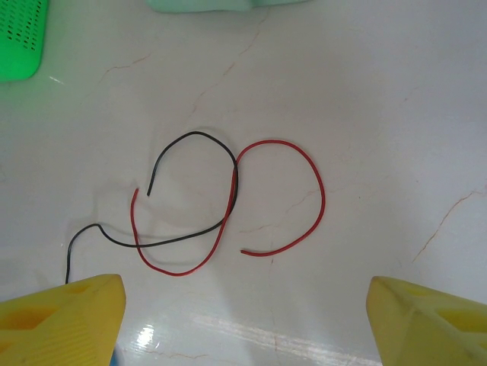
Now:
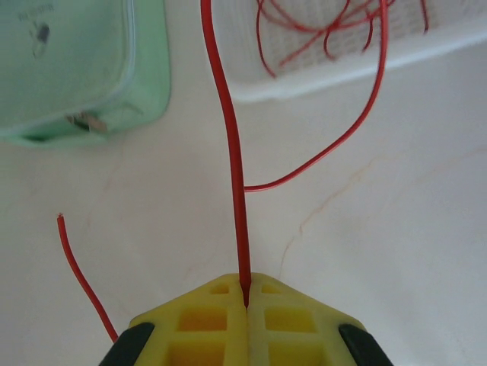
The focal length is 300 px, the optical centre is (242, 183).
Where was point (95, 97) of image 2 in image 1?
out of view
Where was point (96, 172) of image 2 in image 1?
[218, 51]
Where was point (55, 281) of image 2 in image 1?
[141, 164]
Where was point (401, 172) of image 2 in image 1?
out of view
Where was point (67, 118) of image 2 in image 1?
out of view
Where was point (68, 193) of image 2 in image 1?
[178, 69]
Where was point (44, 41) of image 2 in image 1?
out of view
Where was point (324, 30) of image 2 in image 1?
out of view
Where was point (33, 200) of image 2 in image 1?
[136, 69]
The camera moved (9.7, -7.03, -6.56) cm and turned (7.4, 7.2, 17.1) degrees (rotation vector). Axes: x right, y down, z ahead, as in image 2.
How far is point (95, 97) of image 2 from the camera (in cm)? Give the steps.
Match in image 1: out of view, so can't triangulate
Depth by eye ≈ 31.5 cm
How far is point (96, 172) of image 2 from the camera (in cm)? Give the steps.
Match in image 1: (218, 51)
Lens distortion: small
With the camera's turn undone = (218, 51) rotated by (-7.4, -7.2, -17.1) degrees = (150, 110)
Parallax in y = 110 − 172 = -62 px
Pixels from centre = 110 − 183 = -73 px
Depth = (focal length × move down − pixels from centre × move ahead) / parallax = (300 × (-7.03) − (-73) × (-6.56)) / (-62) = (-2109 − 478.88) / (-62) = -2587.88 / (-62) = 41.7 cm
